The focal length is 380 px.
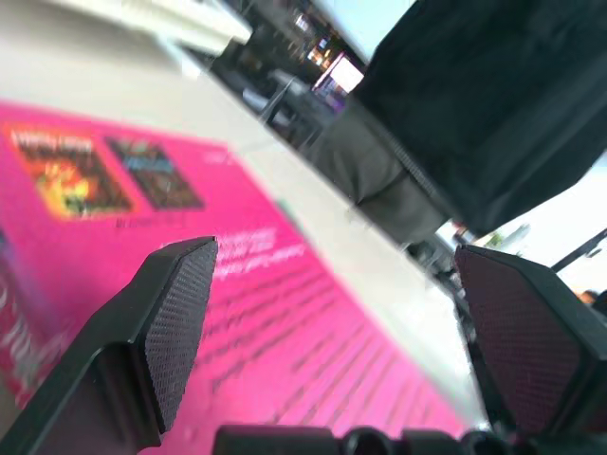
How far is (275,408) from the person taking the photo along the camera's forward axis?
0.466ft

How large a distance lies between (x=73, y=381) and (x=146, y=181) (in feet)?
0.470

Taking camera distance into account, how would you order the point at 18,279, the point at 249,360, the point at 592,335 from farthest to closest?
the point at 249,360
the point at 18,279
the point at 592,335

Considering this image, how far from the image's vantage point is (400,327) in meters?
0.422

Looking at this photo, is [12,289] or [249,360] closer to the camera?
[12,289]

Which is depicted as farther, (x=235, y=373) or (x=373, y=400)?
(x=373, y=400)

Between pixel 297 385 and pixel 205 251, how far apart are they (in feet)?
0.297

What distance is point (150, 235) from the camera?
0.524 ft

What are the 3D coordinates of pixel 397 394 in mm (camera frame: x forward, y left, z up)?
(203, -52, -91)

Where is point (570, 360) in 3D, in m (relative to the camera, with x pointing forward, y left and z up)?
(0.061, -0.045, -0.022)

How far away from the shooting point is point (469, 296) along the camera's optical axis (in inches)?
3.95

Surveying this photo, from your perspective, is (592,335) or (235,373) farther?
(235,373)

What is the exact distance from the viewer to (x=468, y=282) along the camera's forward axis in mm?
101

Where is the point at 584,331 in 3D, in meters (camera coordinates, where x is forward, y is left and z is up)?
(0.062, -0.047, -0.017)

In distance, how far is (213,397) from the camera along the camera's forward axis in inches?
5.00

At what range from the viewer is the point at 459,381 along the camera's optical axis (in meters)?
0.418

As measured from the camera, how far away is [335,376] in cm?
17.9

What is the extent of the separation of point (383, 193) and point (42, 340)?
816 mm

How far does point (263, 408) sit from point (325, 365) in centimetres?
4.9

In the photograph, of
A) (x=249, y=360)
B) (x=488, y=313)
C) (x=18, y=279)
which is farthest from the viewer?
(x=249, y=360)

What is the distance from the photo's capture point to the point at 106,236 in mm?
144

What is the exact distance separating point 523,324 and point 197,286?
0.071 meters

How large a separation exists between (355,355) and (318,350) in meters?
0.029
